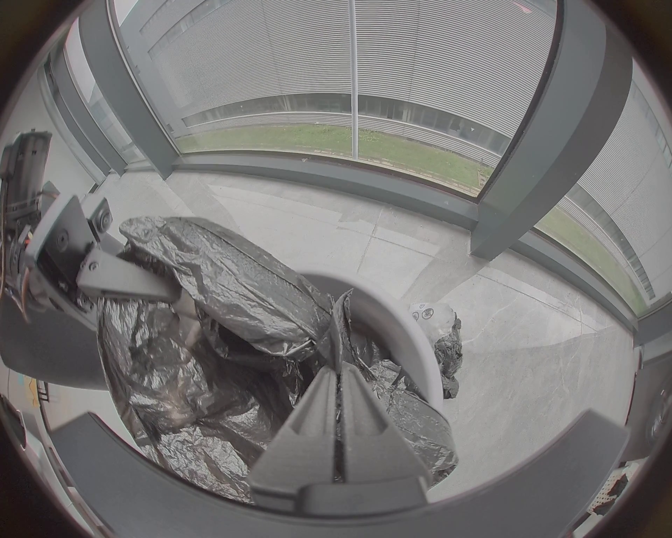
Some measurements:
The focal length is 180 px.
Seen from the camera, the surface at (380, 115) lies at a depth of 14 in.
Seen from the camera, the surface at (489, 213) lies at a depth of 14 in.
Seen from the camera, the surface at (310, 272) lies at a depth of 6 in.
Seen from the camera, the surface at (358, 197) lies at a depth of 20 in.
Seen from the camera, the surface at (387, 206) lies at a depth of 19 in.
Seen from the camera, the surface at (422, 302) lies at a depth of 15 in.
